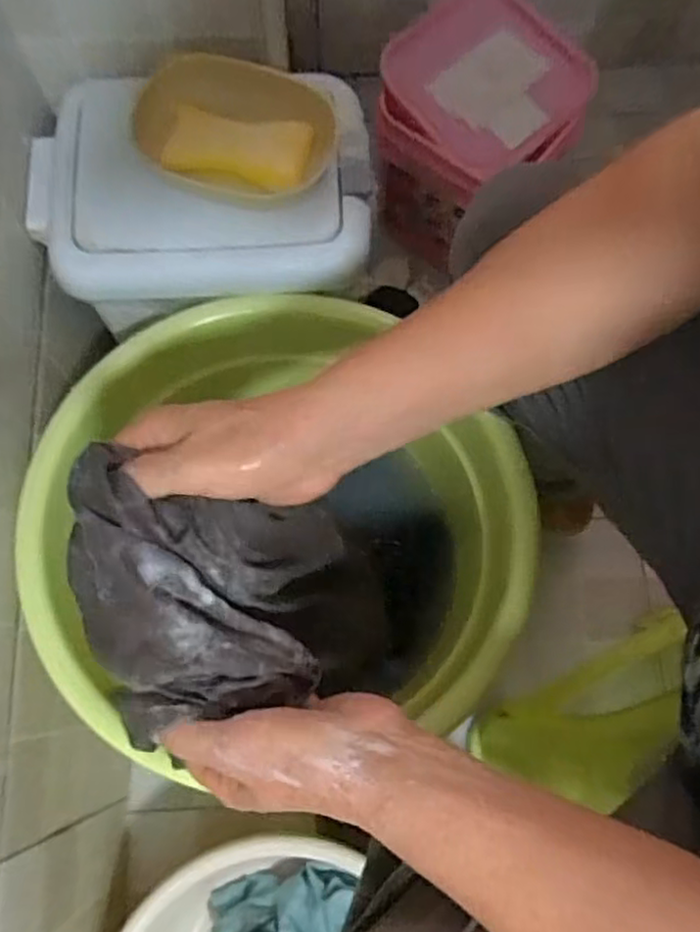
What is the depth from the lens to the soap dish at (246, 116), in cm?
50.5
